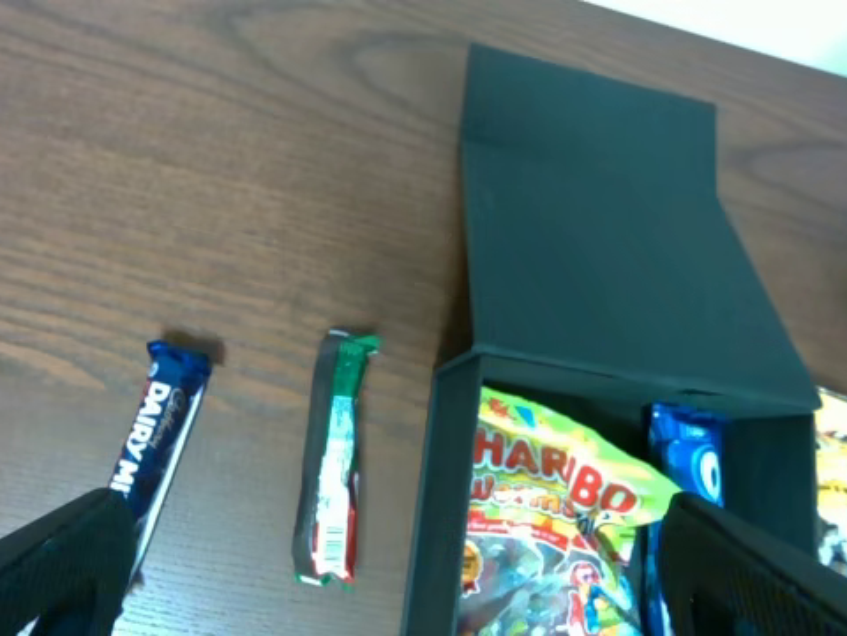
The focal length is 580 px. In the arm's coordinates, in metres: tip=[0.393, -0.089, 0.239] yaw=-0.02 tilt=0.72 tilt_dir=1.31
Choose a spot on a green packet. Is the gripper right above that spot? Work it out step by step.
Green packet: at (329, 476)
Spot straight below the gripper: (304, 476)
Gap right in the picture ≈ 0.013 m
Gap up in the picture ≈ 0.000 m
Picture right, in the arm's axes = (cos(yaw), sin(yaw)) = (cos(-0.02), sin(-0.02)) = (1.000, -0.020)
Picture up, in the arm's axes = (-sin(yaw), cos(yaw)) = (0.020, 1.000)
Move = gap right * picture right + gap up * picture up = 0.013 * (1.000, -0.020) + 0.000 * (0.020, 1.000) = (0.013, 0.000) m
Goal = tip + move = (0.393, -0.089) + (0.013, 0.000) = (0.406, -0.089) m
Length of the move = sqrt(0.013^2 + 0.000^2) = 0.013 m
Lined up (within 0.02 m)? 0.013 < 0.02, so yes
